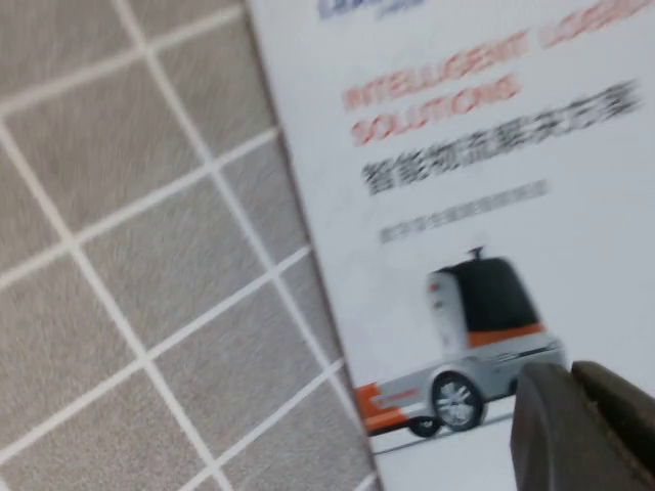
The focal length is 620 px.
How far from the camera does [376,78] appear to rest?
26.3cm

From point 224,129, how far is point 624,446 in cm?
17.8

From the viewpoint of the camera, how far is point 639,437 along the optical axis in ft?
0.289

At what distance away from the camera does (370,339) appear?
0.802 ft

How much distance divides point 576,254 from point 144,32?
0.218 m

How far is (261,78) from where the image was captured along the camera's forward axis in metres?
0.238

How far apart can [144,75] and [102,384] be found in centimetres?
10.6

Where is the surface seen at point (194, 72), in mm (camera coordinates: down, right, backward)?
(-66, -47, -225)

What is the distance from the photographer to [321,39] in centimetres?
25.2

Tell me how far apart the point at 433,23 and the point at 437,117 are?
0.146 ft

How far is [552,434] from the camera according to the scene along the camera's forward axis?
8.6 cm

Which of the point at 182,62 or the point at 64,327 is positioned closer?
the point at 64,327

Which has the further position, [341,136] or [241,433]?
[341,136]

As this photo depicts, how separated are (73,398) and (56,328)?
22 mm

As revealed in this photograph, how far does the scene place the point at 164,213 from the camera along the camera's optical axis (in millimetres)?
214

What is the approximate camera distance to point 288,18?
0.245 m

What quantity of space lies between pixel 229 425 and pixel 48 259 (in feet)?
0.268

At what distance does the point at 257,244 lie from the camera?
0.229 m

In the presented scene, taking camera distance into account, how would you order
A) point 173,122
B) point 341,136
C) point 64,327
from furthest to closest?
1. point 341,136
2. point 173,122
3. point 64,327

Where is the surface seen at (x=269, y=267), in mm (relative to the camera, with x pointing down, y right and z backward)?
(5, -20, -230)

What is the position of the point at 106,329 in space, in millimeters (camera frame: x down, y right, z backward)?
(25, -70, -202)

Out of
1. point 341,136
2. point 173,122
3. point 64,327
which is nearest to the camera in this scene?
point 64,327
